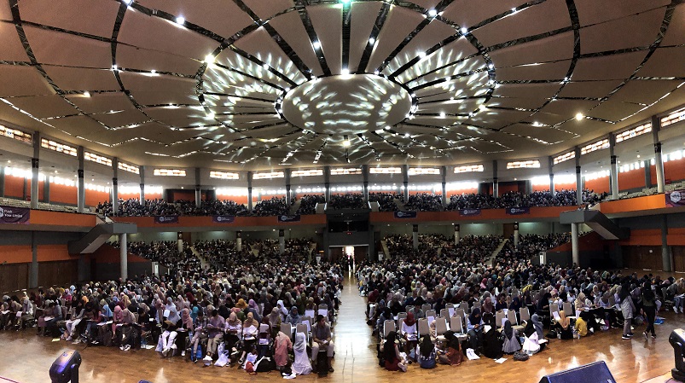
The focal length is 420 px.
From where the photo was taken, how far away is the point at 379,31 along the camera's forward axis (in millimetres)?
12891

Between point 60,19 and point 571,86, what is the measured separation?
59.9ft

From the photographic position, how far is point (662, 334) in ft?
36.8

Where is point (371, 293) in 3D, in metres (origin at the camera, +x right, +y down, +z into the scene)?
(1.06, 3.71, 15.39)

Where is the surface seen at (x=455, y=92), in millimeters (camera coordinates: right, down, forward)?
(4936, -4338, 18469)

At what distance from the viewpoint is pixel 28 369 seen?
9586mm

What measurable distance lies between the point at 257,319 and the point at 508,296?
25.0 feet

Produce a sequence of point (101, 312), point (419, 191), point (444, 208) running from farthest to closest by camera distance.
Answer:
1. point (419, 191)
2. point (444, 208)
3. point (101, 312)

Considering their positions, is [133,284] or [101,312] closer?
[101,312]

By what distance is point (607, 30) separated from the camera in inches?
503

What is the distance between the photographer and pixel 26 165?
90.6 feet

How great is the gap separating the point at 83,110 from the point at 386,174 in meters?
28.1

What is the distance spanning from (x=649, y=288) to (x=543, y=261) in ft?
63.2

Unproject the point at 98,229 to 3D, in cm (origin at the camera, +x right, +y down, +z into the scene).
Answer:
(-1533, 241, 2647)

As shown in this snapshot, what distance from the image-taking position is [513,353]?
32.6 ft

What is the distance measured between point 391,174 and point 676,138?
2297cm

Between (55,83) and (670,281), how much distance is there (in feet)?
77.7

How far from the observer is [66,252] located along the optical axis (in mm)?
26859

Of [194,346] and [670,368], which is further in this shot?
[194,346]

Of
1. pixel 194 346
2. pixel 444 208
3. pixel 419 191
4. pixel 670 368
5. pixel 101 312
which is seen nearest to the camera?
pixel 670 368

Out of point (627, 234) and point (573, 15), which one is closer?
point (573, 15)

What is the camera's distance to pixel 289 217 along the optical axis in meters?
37.6

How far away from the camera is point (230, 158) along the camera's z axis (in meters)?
34.5
